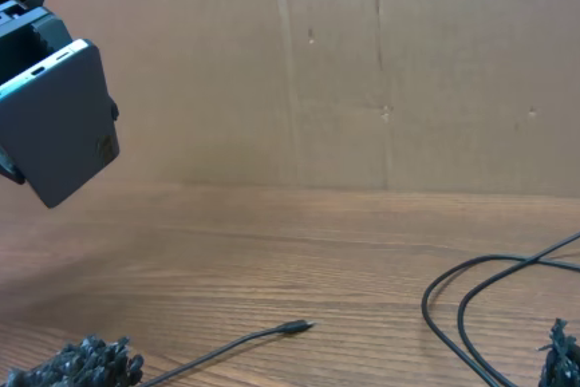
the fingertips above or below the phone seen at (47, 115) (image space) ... below
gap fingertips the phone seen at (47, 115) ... 265 mm
